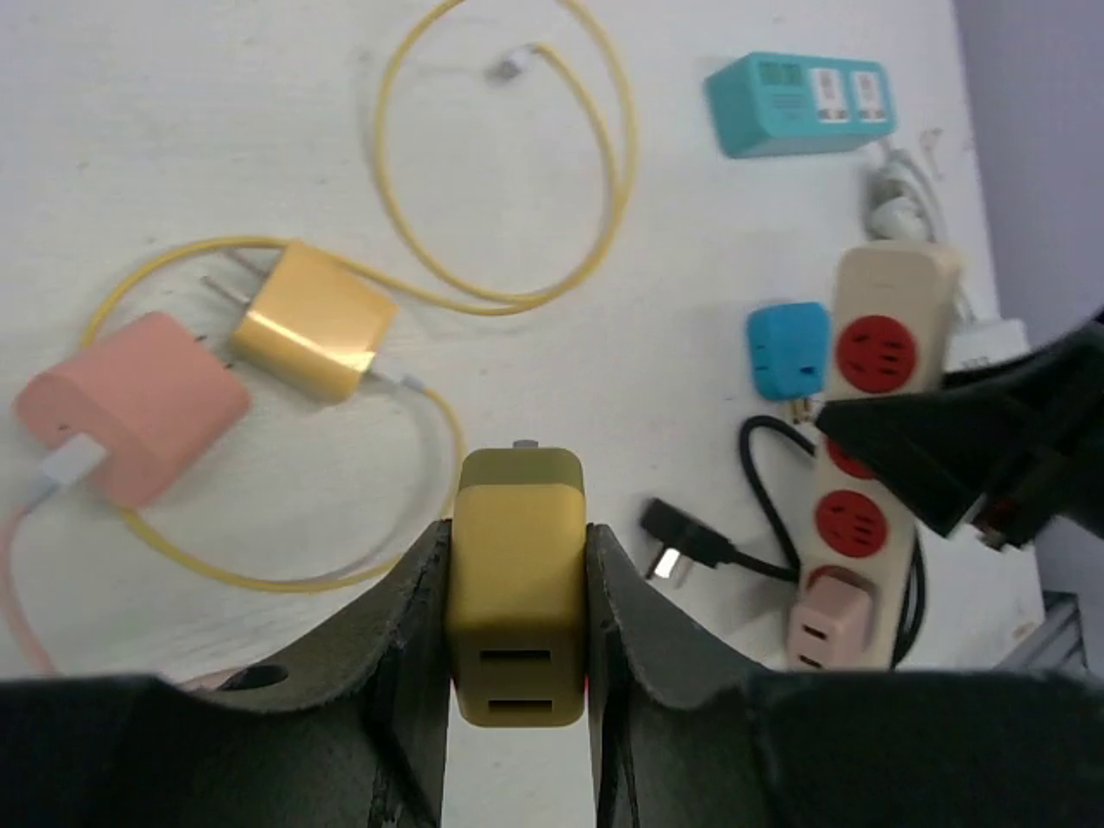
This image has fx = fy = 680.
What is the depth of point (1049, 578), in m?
0.675
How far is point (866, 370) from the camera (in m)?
0.309
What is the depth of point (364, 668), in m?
0.073
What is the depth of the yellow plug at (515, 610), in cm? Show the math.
True size ≈ 5.4 cm
Edges: (515, 447), (515, 727)
Size in the image = 727 − 447 = 280 px
Distance = focal length × true size / size in the image = 680 × 5.4 / 280 = 13.1 cm
